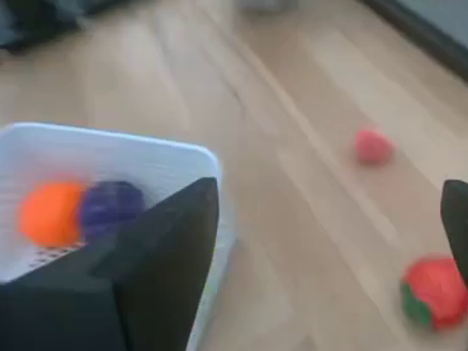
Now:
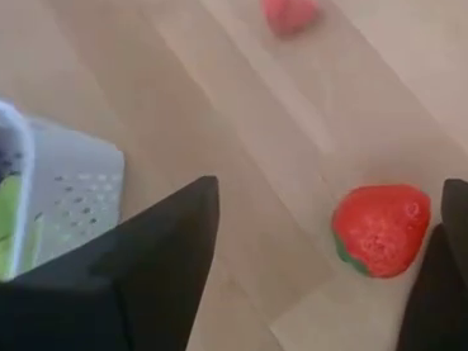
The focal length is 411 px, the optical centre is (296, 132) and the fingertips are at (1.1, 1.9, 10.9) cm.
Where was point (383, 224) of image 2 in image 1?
[443, 277]
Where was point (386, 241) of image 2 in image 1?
[445, 290]
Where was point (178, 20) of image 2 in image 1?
[293, 152]
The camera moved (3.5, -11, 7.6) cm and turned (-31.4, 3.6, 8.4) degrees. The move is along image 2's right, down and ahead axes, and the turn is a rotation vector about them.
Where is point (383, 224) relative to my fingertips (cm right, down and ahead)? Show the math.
Same point in image 1: (443, 277)
Lens distortion: small
With the camera's turn undone = (443, 277) rotated by (31.4, -3.6, -8.4) degrees = (413, 25)
Shift in y = 25 - 224 = -199 px
Pixels from centre = 25 - 132 = -107 px
Depth = (focal length · move down - pixels from centre · move ahead) / shift = (411 · (-11) - (-107) · 7.6) / (-199) = (-4521 - (-813.2)) / (-199) = -3707.8 / (-199) = 18.6 cm
Right of the camera = (x - centre x) · depth / focal length = (383 - 296) · 18.6 / 411 = 3.9 cm
Down from the camera = (y - centre y) · depth / focal length = (224 - 132) · 18.6 / 411 = 4.2 cm
From the fingertips = (right, down, depth) - fingertips = (3.9, 4.2, 18.6) - (1.1, 1.9, 10.9) = (2.8, 2.3, 7.7) cm
Would the fingertips close on that exact spot? no
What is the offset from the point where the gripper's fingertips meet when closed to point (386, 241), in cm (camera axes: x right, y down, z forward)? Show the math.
Same point in image 1: (445, 290)
Lens distortion: small
With the camera's turn undone = (445, 290) rotated by (31.4, -3.6, -8.4) degrees = (415, 36)
Shift in y = 36 - 241 = -205 px
Pixels from centre = 36 - 132 = -96 px
Depth = (focal length · move down - pixels from centre · move ahead) / shift = (411 · (-11) - (-96) · 7.6) / (-205) = (-4521 - (-729.6)) / (-205) = -3791.4 / (-205) = 18.5 cm
Right of the camera = (x - centre x) · depth / focal length = (386 - 296) · 18.5 / 411 = 4.1 cm
Down from the camera = (y - centre y) · depth / focal length = (241 - 132) · 18.5 / 411 = 4.9 cm
From the fingertips = (right, down, depth) - fingertips = (4.1, 4.9, 18.5) - (1.1, 1.9, 10.9) = (3.0, 3.0, 7.6) cm
Would the fingertips close on that exact spot? no
